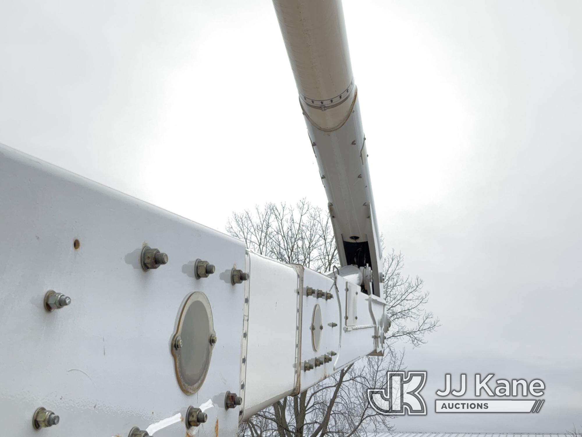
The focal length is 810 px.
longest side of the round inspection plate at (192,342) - 145 mm
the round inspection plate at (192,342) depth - 1147 mm
